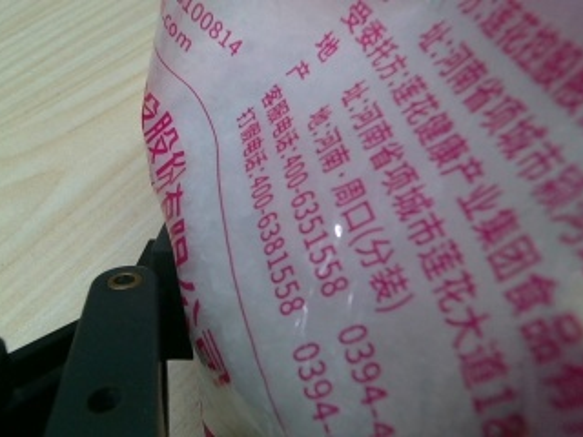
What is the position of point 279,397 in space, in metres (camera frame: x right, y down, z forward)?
(-0.002, 0.028, 0.061)

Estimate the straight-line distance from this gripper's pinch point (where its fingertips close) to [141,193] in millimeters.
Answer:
52

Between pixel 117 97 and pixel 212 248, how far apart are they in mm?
103

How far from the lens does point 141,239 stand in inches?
4.67

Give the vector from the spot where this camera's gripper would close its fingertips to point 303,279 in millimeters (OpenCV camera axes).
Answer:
(2, 8, -48)

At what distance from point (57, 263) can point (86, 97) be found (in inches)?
2.76

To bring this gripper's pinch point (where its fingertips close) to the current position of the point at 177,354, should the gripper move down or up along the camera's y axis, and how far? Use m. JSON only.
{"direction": "down", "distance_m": 0.027}

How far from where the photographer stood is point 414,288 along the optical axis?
5.5 centimetres

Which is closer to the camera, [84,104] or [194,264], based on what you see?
[194,264]

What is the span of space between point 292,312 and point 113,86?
0.130 m

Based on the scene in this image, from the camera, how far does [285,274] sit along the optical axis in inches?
2.60

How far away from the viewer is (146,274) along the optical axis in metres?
0.081

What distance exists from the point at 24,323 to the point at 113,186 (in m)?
0.049

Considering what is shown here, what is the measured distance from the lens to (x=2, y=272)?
11.1 centimetres

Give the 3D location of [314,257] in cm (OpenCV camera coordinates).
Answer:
(0.3, 0.6, 6.4)

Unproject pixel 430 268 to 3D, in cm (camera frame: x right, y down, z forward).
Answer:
(1.8, 0.7, 5.4)

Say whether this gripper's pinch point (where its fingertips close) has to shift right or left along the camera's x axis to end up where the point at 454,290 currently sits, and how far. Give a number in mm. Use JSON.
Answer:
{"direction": "right", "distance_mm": 21}

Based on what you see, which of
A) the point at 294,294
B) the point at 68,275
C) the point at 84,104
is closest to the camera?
the point at 294,294

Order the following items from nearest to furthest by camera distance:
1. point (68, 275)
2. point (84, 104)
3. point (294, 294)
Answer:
point (294, 294) → point (68, 275) → point (84, 104)

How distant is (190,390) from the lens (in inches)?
3.85

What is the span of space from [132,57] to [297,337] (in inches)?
5.74

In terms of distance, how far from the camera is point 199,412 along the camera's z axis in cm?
9.4

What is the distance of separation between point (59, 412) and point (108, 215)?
85 millimetres

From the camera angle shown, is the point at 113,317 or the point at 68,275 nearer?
the point at 113,317

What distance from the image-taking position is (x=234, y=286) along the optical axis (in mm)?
71

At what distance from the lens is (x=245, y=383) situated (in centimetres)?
6.6

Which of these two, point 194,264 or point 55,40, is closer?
point 194,264
